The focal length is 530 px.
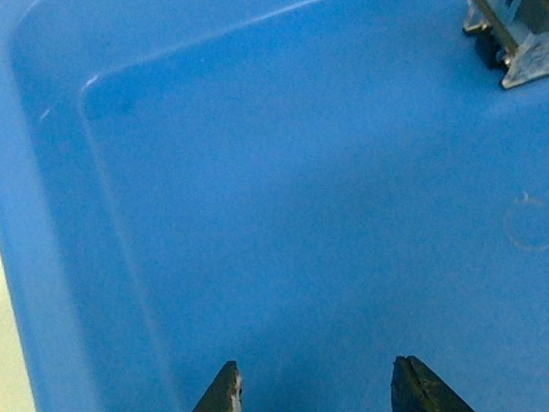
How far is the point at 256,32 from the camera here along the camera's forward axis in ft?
0.64

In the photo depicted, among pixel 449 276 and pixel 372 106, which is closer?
pixel 449 276

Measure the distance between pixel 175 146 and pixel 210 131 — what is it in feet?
0.04

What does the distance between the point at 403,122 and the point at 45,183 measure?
0.11m

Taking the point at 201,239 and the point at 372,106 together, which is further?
the point at 372,106

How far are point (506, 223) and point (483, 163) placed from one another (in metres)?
0.02

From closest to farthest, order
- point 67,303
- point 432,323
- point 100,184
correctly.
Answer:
point 67,303 < point 432,323 < point 100,184

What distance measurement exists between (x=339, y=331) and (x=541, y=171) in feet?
0.27

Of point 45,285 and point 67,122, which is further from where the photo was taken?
point 67,122

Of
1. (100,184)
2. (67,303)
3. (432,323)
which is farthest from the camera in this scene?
(100,184)

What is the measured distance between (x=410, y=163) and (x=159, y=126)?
0.08 metres

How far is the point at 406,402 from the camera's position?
8.9cm

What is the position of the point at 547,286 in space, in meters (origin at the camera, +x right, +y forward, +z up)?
(0.075, 0.144, -0.022)

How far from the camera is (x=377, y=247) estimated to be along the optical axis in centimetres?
15.2

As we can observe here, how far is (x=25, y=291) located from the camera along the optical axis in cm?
12.0

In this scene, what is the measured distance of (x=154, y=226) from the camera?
6.20 inches

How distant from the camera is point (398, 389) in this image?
94mm

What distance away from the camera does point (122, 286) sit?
14.5 centimetres

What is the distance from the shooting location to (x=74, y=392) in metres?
0.11

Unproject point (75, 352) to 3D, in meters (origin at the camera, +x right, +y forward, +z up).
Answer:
(-0.043, 0.113, -0.032)

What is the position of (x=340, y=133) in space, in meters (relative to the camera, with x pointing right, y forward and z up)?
(0.021, 0.172, 0.023)

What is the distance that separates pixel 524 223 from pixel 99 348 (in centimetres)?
12.1

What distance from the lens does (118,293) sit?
0.465 feet
